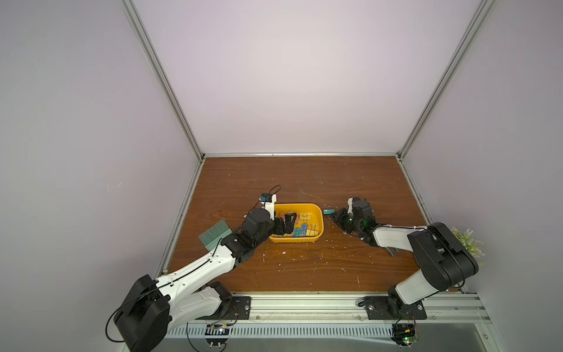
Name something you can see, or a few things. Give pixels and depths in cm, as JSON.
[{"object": "aluminium front rail", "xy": [475, 309], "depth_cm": 75.1}]
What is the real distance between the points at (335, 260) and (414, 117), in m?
0.818
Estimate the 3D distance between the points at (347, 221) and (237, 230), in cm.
42.5
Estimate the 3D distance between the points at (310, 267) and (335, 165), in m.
0.580
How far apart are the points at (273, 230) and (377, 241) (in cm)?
33.4
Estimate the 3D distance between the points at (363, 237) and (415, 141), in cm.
74.2
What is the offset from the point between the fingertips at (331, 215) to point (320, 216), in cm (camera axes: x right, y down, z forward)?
-5.4, -0.5, -3.7
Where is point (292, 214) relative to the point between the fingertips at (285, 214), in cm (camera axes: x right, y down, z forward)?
2.6, -1.1, -6.2
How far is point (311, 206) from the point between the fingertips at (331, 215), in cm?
9.9
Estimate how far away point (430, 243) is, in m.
0.480
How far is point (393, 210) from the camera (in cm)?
101.4
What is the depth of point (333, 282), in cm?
80.2
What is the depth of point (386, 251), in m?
0.869
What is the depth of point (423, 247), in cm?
47.5
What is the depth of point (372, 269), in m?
0.832
